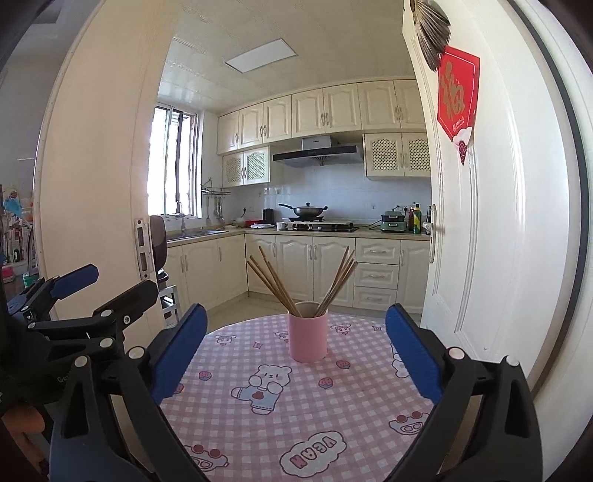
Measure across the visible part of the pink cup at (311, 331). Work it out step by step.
True size ≈ 7.6 cm
Opposite edges: (288, 333), (327, 331)
Size in pixels = √((327 - 288)² + (333 - 331)²) = 39 px
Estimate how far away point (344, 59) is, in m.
1.482
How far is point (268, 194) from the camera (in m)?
2.881
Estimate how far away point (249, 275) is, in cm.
250.4
